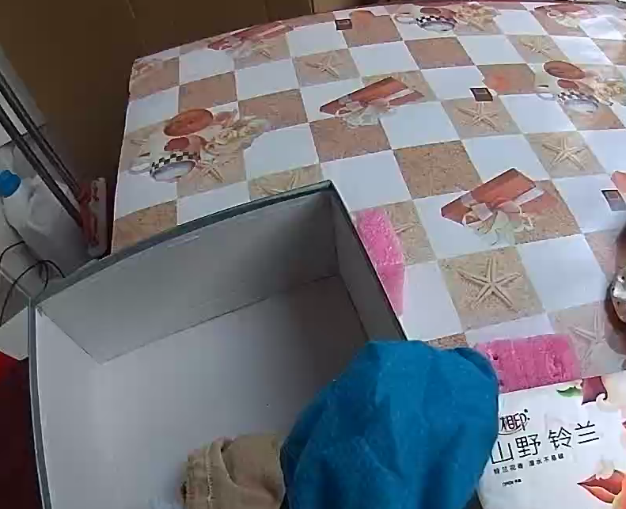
Now find how far the surface at (522, 174) is from the surface at (103, 387).
1: 791 mm 2: 391 mm 3: 194 mm
Answer: 2
Who's closer to the camera, the surface at (270, 282) or the surface at (146, 119)?
1: the surface at (146, 119) 2: the surface at (270, 282)
Answer: 2
Which of the surface at (103, 387) and the surface at (522, 174) is the camera farther from?
1: the surface at (103, 387) 2: the surface at (522, 174)
Answer: 2
Which is nearer to us in this shot, the surface at (94, 45) or the surface at (516, 447)?
1: the surface at (94, 45) 2: the surface at (516, 447)
Answer: 2
How far from the camera would you say the surface at (266, 362) is?
1: 157 mm 2: 36 mm 3: 329 mm 4: 75 mm
Answer: 3
Tell me the distance between the surface at (266, 362) and the surface at (270, 282).
1: 176 mm 2: 56 mm 3: 100 mm 4: 311 mm
Answer: 2
